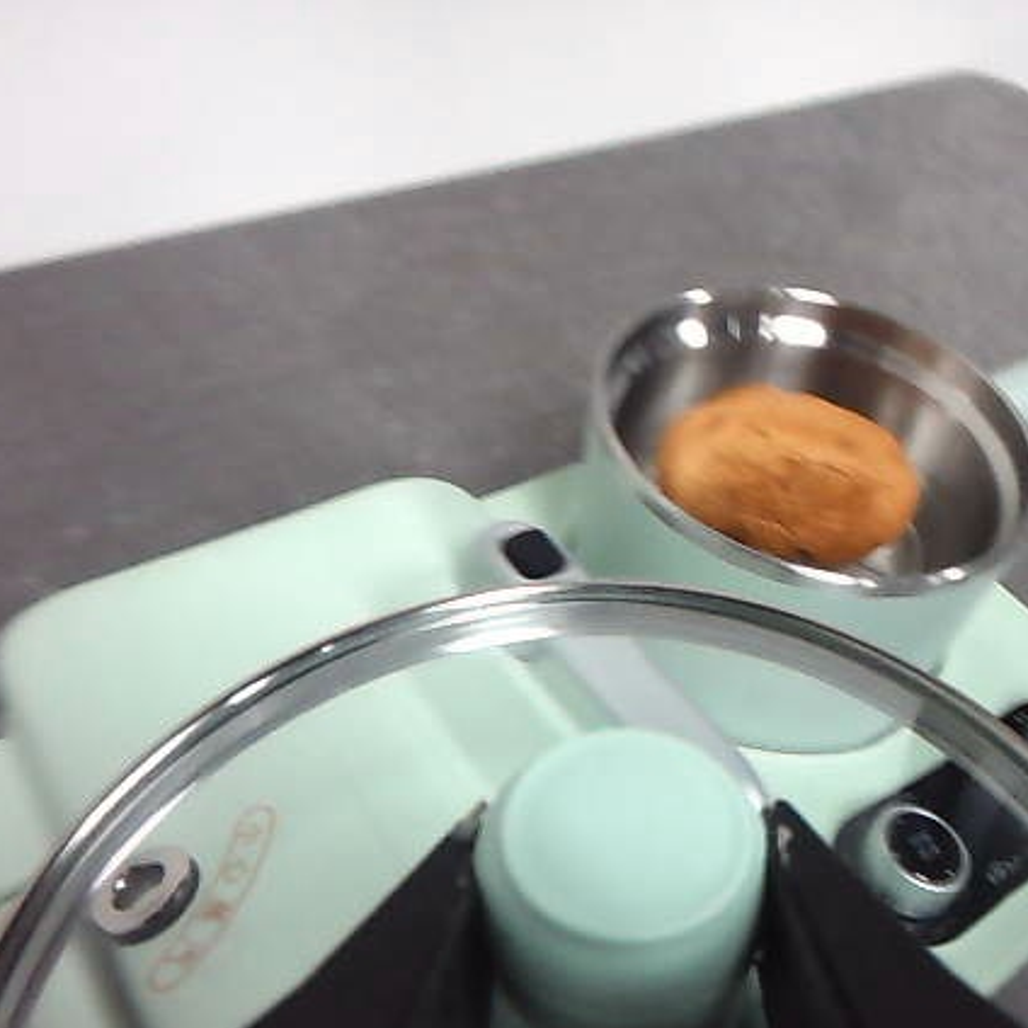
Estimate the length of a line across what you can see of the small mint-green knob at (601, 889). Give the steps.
Physical size: about 2.6 cm
Endpoints: (481, 889), (760, 889)
Size in the image = 760 - 481 = 279 px
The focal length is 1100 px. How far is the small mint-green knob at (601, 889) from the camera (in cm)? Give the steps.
Distance = focal length * physical size / size in the image = 1100 * 2.6 / 279 = 10.3 cm
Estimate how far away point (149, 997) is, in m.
0.270
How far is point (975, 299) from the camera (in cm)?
72.3
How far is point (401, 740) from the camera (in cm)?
32.7
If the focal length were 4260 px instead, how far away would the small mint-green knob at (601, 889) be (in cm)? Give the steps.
Distance = focal length * physical size / size in the image = 4260 * 2.6 / 279 = 39.7 cm
